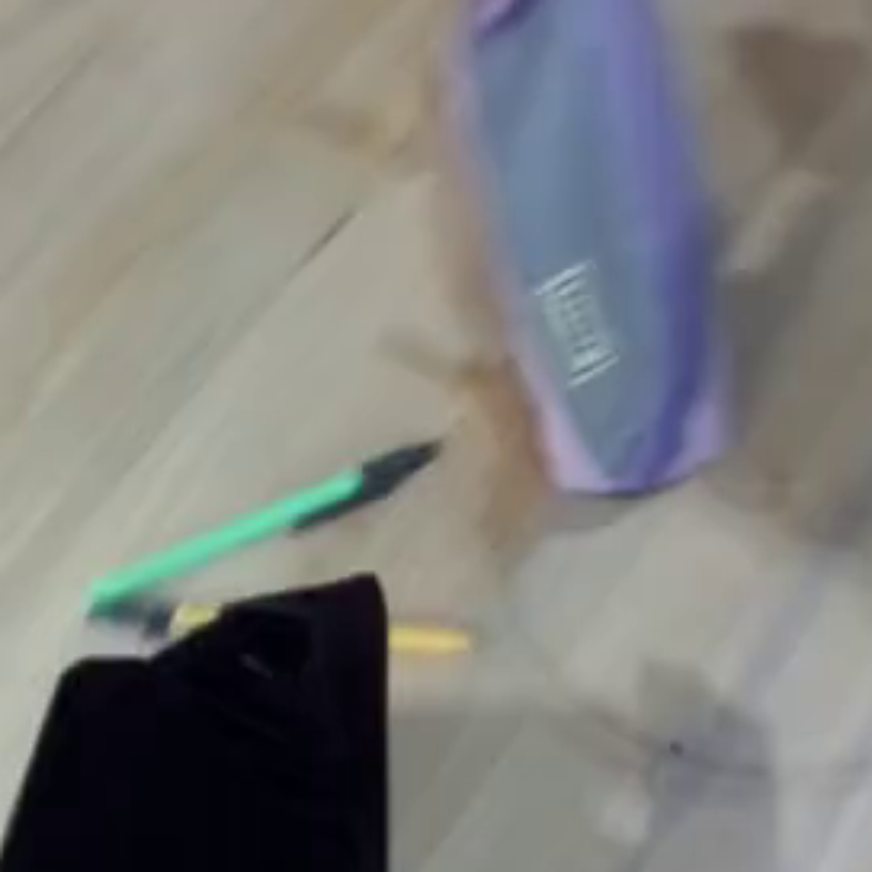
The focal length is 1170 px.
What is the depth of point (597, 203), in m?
0.414
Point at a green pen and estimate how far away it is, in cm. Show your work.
Pixel: (341, 495)
Edge pixels: (91, 603), (438, 451)
Size in pixels = sqrt((438 - 91)**2 + (603 - 451)**2) = 379 px
Actual size ~ 14.7 cm
Distance = focal length * actual size / size in pixels = 1170 * 14.7 / 379 = 45.4 cm
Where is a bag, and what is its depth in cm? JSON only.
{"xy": [569, 117], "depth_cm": 41.8}
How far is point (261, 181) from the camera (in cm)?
49.7
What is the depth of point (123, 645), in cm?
44.9
